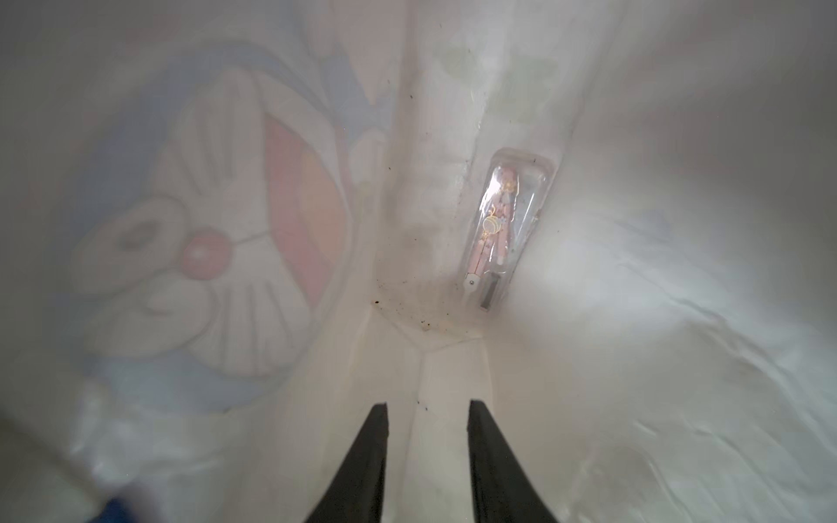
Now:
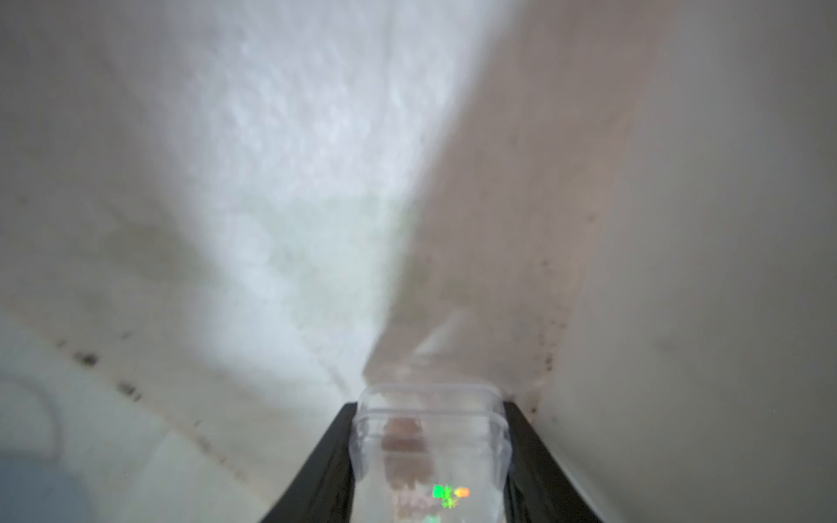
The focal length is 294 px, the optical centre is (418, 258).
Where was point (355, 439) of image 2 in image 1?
moved
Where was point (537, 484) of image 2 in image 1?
on the gripper
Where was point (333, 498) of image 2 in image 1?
on the gripper
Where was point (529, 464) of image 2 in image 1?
on the gripper
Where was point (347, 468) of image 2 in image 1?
on the gripper
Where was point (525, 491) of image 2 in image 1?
on the gripper
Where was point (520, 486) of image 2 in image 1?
on the gripper
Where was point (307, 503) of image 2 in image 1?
on the gripper
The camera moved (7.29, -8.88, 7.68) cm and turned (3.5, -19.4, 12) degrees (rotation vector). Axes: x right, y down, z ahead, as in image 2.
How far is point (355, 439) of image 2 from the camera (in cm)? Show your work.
Same point in image 1: it moved, so can't triangulate
Depth by eye ≈ 7.6 cm
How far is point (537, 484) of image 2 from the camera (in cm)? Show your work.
Same point in image 1: it moves with the camera, so can't triangulate
Depth by eye ≈ 6.5 cm
